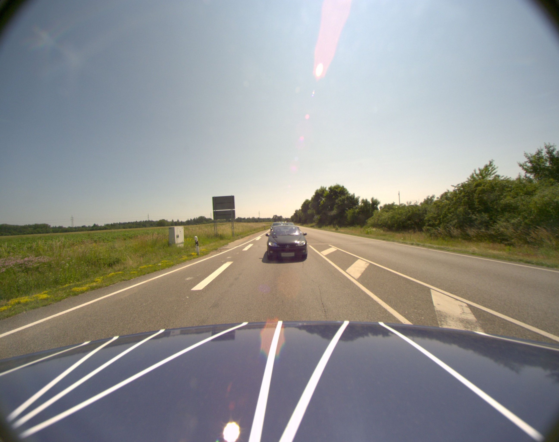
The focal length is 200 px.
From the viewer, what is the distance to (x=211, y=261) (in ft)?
28.5

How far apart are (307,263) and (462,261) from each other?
5722 millimetres

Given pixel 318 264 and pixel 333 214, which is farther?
pixel 333 214

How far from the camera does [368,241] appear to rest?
14546 mm

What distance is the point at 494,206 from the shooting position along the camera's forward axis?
12359 millimetres

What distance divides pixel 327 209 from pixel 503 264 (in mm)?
42081

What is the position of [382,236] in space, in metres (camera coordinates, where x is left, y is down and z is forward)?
(-9.27, 1.20, 17.95)

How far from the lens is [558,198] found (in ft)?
32.3

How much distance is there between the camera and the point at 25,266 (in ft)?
23.3

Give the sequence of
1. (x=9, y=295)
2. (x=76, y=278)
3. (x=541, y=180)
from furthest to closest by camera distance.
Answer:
(x=541, y=180) → (x=76, y=278) → (x=9, y=295)

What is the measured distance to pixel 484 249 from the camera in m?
9.70

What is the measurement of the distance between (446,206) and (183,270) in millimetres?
18689

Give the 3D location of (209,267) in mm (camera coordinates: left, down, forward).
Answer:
(2760, 1706, 7628)

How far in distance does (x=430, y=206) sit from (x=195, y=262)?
20378 mm

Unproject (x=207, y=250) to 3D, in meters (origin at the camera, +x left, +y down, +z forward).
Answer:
(4.74, 1.73, 12.71)

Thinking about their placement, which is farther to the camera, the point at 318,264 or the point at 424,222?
the point at 424,222

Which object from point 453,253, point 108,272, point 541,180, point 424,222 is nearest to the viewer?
point 108,272

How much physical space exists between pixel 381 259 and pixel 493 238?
885 centimetres

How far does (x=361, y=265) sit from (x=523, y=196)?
560 inches

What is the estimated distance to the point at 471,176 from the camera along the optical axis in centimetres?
2144

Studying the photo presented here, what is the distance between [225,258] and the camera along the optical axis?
945cm

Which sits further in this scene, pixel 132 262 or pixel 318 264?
pixel 132 262

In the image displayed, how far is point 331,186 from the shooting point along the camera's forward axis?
47.7 meters
